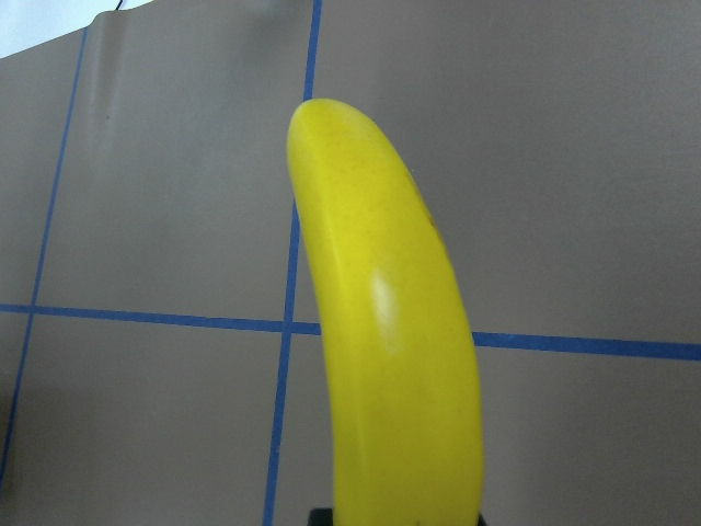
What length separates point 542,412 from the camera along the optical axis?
352 millimetres

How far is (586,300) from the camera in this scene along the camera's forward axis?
1.145 ft

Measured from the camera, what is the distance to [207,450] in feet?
1.669

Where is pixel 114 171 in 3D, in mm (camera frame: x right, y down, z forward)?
(-318, -121, 680)

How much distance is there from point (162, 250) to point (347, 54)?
1.011 ft

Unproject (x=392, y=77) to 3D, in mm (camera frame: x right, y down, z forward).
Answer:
(39, -170, 466)

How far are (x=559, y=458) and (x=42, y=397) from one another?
655mm

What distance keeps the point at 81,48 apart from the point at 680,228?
81.7cm

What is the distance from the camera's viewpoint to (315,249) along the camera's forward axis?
12.8cm

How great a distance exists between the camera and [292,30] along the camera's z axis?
546 mm

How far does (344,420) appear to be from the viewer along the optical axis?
4.41 inches

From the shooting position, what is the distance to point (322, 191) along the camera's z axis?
13.3cm

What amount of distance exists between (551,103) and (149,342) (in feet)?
1.586

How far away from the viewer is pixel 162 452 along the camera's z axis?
0.542 m

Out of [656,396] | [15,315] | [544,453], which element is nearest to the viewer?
[656,396]

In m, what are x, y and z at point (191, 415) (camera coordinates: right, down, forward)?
(-0.167, 0.162, 0.529)

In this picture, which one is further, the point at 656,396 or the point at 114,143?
the point at 114,143

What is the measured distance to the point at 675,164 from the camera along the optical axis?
0.334 meters

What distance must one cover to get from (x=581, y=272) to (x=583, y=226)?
0.033 metres

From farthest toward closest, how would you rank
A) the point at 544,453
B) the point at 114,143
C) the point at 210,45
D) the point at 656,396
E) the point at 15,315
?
the point at 15,315 > the point at 114,143 > the point at 210,45 > the point at 544,453 > the point at 656,396

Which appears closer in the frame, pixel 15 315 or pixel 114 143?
pixel 114 143

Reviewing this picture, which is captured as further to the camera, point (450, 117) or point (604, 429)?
point (450, 117)

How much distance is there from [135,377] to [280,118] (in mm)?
339
